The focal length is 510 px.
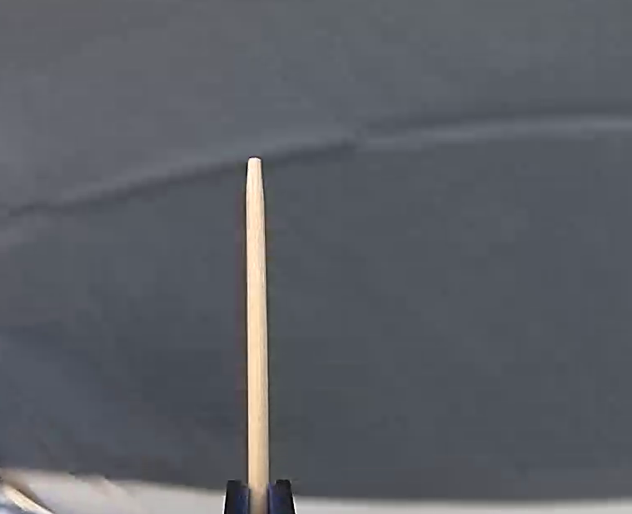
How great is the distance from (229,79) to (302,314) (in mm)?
148

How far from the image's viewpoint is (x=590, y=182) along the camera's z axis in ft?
0.772

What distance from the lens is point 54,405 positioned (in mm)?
440

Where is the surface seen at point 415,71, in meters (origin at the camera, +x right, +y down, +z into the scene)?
(0.049, -0.091, 0.233)

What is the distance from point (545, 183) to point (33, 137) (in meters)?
0.303

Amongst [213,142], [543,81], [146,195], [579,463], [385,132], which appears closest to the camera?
[543,81]

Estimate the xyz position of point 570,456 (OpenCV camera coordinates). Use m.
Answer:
(0.194, 0.135, 0.326)

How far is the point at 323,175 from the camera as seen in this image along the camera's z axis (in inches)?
10.62

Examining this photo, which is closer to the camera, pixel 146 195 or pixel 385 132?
pixel 385 132

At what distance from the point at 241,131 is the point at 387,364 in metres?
0.169

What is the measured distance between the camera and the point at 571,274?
262 millimetres

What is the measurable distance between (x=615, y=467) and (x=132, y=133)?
406mm

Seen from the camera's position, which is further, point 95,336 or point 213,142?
point 95,336

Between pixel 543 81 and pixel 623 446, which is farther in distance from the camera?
pixel 623 446

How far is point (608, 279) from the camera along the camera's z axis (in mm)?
256

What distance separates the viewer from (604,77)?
20.9 cm

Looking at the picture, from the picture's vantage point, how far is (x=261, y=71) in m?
0.249

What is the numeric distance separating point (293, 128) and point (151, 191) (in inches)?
3.79

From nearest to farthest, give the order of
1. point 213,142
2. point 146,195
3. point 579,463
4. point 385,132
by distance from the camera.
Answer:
1. point 385,132
2. point 213,142
3. point 146,195
4. point 579,463

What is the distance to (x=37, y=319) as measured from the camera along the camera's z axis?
379mm

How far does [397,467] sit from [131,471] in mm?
280

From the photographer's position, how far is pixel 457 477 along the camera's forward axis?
36.2 centimetres

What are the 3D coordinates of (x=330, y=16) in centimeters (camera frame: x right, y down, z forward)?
(1.0, -11.7, 22.9)
